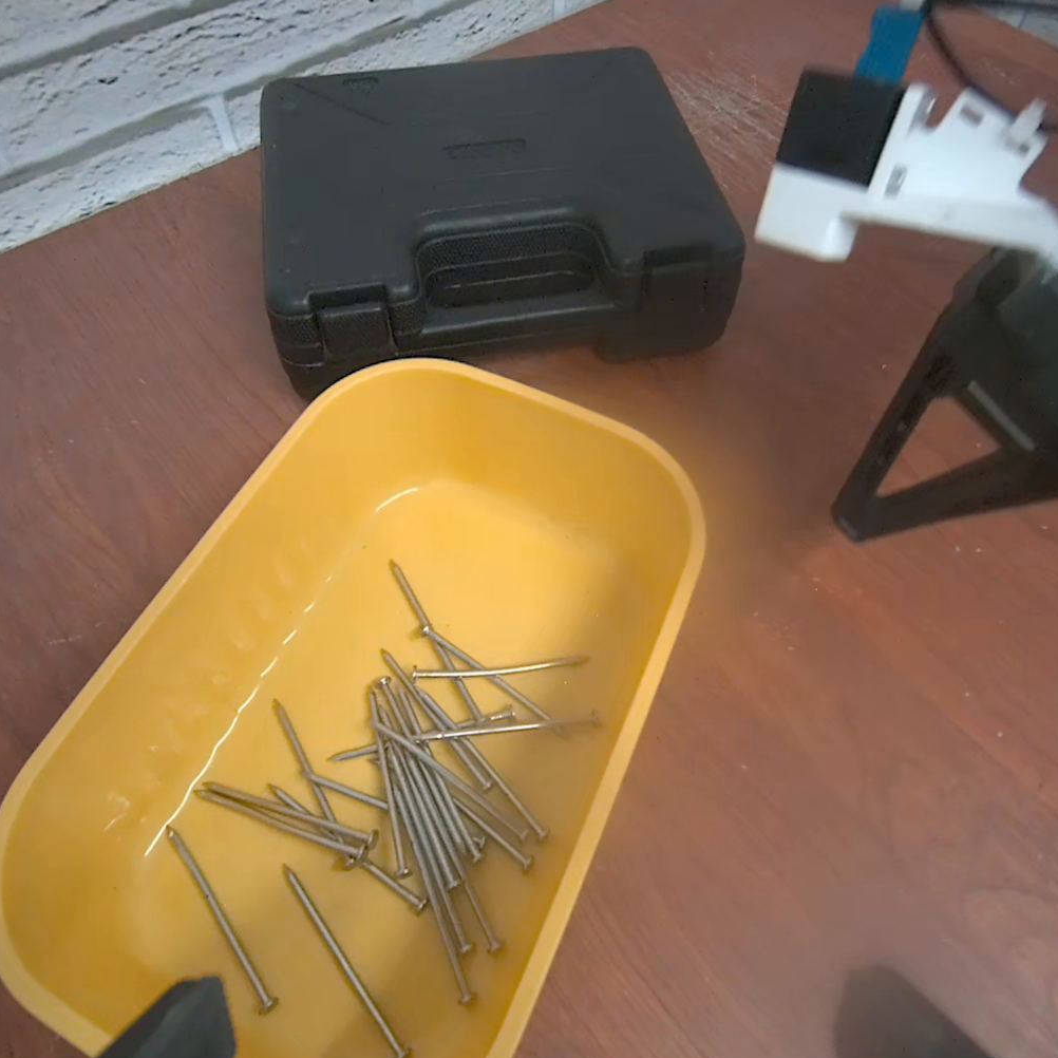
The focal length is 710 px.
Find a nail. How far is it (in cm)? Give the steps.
Position in the image: (178, 845)
Endpoints: (174, 827), (270, 1010)
Size in pixels = √((270 − 174)² + (1010 − 827)²) = 207 px
True size ≈ 7.3 cm
Distance from the camera = focal length × true size / size in pixels = 710 × 7.3 / 207 = 25.0 cm
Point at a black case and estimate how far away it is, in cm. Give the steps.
Position in the image: (495, 202)
Endpoints: (263, 241), (719, 191)
Size in pixels = √((719 − 263)² + (241 − 191)²) = 459 px
True size ≈ 22.4 cm
Distance from the camera = focal length × true size / size in pixels = 710 × 22.4 / 459 = 34.6 cm
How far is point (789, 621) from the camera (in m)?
0.32
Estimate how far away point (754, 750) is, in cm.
29.0
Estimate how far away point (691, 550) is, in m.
0.26
